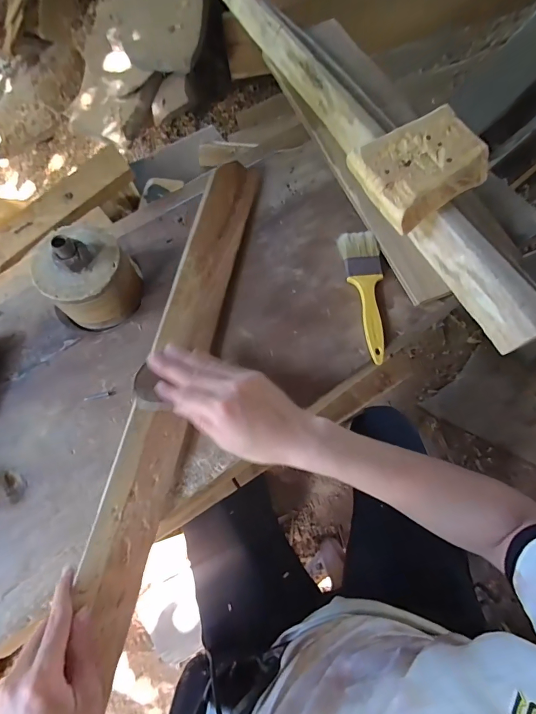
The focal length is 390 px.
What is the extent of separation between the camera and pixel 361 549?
0.666 metres

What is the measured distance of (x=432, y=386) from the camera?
46.55 inches

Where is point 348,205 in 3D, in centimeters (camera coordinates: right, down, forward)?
(11.1, -20.8, 53.6)

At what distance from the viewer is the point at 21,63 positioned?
1959 millimetres

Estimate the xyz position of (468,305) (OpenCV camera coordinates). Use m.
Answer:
(0.235, -0.060, 0.458)

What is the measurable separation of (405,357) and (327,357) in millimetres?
859

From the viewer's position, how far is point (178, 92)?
56.51 inches

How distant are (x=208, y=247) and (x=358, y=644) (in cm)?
48.3

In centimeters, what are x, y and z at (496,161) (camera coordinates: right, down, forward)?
(91.6, -78.6, 157.1)

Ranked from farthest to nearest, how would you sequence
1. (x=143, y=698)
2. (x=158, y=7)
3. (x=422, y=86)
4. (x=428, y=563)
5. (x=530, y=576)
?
(x=422, y=86)
(x=158, y=7)
(x=143, y=698)
(x=428, y=563)
(x=530, y=576)

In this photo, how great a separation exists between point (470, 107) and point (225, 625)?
6.447 ft

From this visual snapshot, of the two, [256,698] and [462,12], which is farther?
[462,12]

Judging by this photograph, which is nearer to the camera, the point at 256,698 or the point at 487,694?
the point at 487,694

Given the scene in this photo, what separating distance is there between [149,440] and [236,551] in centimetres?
26.0

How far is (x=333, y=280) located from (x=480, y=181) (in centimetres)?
20.1

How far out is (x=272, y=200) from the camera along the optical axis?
21.73 inches

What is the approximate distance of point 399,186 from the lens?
44.0 cm

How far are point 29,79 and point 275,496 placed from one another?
2185 mm

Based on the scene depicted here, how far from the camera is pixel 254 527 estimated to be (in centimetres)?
59.7

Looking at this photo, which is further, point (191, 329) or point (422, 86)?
point (422, 86)

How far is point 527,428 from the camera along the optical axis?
3.638 ft

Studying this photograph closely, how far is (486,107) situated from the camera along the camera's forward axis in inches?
62.56

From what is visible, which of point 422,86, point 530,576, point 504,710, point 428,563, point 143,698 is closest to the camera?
point 504,710
